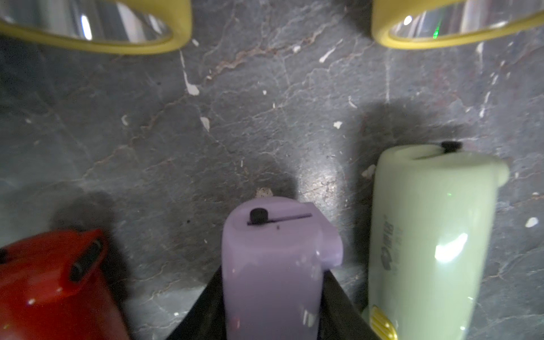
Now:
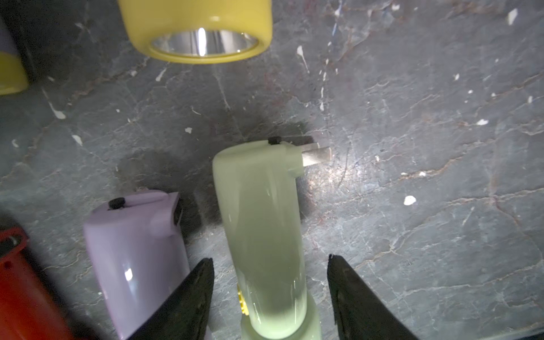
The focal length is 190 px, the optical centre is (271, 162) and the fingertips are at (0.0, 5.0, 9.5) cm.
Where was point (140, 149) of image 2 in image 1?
[277, 142]
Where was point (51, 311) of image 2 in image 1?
[123, 337]
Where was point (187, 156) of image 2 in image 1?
[326, 155]
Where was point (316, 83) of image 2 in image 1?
[485, 86]
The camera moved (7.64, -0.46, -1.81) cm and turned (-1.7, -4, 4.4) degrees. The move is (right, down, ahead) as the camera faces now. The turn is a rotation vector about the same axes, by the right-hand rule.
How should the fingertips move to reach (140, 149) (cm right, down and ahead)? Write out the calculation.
In image 1: (277, 142)
Lens distortion: small
Without the rotation = (277, 142) rotated by (1.7, 4, -4.4) degrees = (289, 135)
Shift in x = 289 - 140 = 149 px
Pixels from centre = 289 - 271 = 18 px
Depth = (focal length × move right - pixels from centre × move ahead) / shift = (190 × 7.64 - 18 × (-1.81)) / 149 = (1451.6 - (-32.58)) / 149 = 1484.18 / 149 = 10.0 cm
Right of the camera = (x - centre x) × depth / focal length = (140 - 271) × 10.0 / 190 = -6.9 cm
Down from the camera = (y - centre y) × depth / focal length = (149 - 162) × 10.0 / 190 = -0.7 cm
From the fingertips = (right, down, depth) - fingertips = (-6.9, -0.7, 10.0) - (0.0, 5.0, 9.5) = (-6.9, -5.7, 0.5) cm
Is that point where the fingertips would close? no
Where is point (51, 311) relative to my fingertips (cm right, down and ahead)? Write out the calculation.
In image 1: (123, 337)
Lens distortion: small
Without the rotation = (123, 337) rotated by (1.7, 4, -4.4) degrees = (159, 329)
Shift in x = 159 - 51 = 108 px
Pixels from centre = 159 - 271 = -112 px
Depth = (focal length × move right - pixels from centre × move ahead) / shift = (190 × 7.64 - (-112) × (-1.81)) / 108 = (1451.6 - 202.72) / 108 = 1248.88 / 108 = 11.6 cm
Right of the camera ≈ -13.5 cm
Down from the camera ≈ 8.6 cm
From the fingertips = (right, down, depth) - fingertips = (-13.5, 8.6, 11.6) - (0.0, 5.0, 9.5) = (-13.5, 3.6, 2.1) cm
Is that point where the fingertips would close? no
